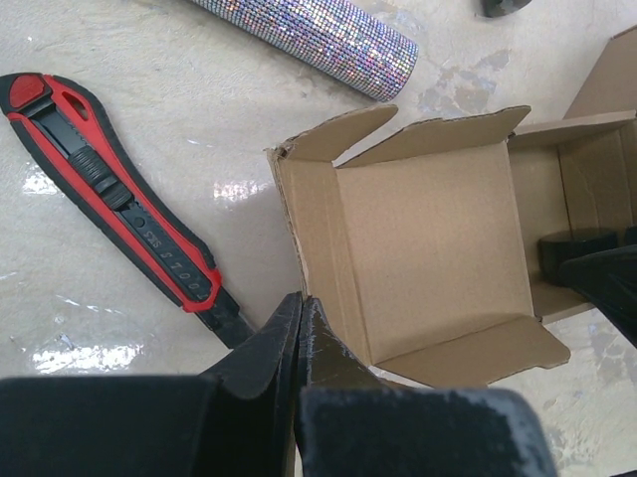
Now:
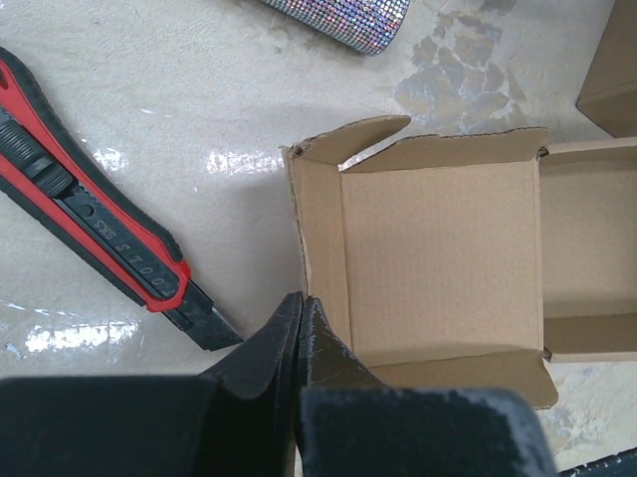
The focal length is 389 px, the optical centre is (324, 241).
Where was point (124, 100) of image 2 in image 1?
[175, 132]
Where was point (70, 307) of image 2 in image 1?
[116, 305]
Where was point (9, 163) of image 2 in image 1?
[82, 180]
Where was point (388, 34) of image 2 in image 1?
[398, 85]
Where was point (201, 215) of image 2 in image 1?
[232, 231]
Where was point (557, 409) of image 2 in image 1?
[549, 428]
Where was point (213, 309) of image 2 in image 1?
[239, 313]
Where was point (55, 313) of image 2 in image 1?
[103, 310]
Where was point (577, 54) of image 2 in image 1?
[563, 105]
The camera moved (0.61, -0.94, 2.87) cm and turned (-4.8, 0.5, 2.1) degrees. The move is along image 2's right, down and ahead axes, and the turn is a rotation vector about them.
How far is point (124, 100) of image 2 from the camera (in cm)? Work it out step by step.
Match in image 1: (175, 132)
Lens distortion: small
Corrected for the turn = (175, 132) rotated by (4.8, -0.5, -2.1) degrees = (162, 101)
Disparity in x = 162 - 124 = 38 px
Pixels from centre = 162 - 324 = -162 px
Depth = (focal length * move right - pixels from centre * move ahead) / disparity = (389 * 0.61 - (-162) * 2.87) / 38 = (237.29 - (-464.94)) / 38 = 702.23 / 38 = 18.5 cm
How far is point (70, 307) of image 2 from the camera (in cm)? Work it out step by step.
Match in image 1: (116, 305)
Lens distortion: small
Corrected for the turn = (116, 305) rotated by (4.8, -0.5, -2.1) degrees = (116, 280)
Disparity in x = 116 - 70 = 46 px
Pixels from centre = 116 - 324 = -208 px
Depth = (focal length * move right - pixels from centre * move ahead) / disparity = (389 * 0.61 - (-208) * 2.87) / 46 = (237.29 - (-596.96)) / 46 = 834.25 / 46 = 18.1 cm
